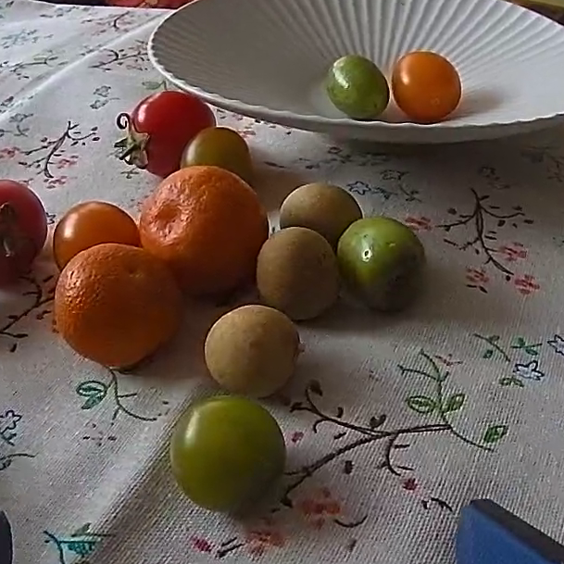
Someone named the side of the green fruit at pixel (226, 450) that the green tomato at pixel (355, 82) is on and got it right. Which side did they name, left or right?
right
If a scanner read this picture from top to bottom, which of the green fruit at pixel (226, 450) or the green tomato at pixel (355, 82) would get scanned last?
the green fruit
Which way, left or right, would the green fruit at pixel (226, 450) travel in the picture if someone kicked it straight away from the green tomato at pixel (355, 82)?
left
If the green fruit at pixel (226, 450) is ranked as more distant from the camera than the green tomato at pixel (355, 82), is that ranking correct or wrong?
wrong
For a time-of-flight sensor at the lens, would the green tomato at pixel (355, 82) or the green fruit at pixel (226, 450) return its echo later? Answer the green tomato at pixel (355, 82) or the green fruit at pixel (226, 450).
the green tomato
